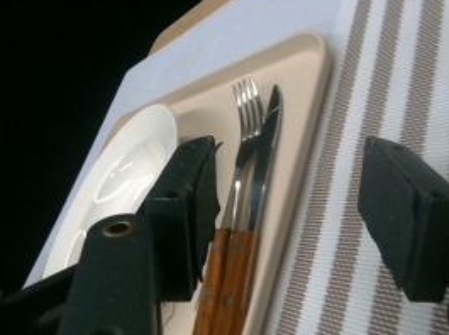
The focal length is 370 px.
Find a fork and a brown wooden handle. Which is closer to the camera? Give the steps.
Fork: pixel (249, 105), depth ~ 25.8 cm
Brown wooden handle: pixel (232, 308), depth ~ 17.5 cm
Compare the depths: 17.5 < 25.8
Closer: brown wooden handle
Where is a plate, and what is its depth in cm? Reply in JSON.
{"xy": [133, 161], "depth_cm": 34.2}
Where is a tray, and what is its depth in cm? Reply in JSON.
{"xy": [292, 65], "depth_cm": 24.7}
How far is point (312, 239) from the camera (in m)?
0.174
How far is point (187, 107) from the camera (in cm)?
35.3
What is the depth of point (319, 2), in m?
0.265
